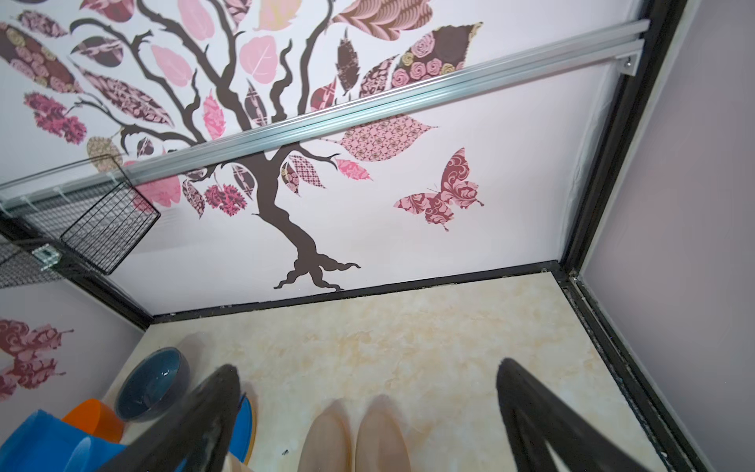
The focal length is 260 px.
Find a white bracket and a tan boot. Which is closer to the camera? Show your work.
White bracket: pixel (627, 61), depth ~ 36.9 cm
Tan boot: pixel (326, 451), depth ~ 43.0 cm
Comparison: 36.9 < 43.0
Closer: white bracket
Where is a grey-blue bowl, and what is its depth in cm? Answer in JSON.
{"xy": [155, 384], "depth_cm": 62.5}
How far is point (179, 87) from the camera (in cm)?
42.9
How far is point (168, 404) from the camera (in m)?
0.568
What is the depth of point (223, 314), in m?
0.768
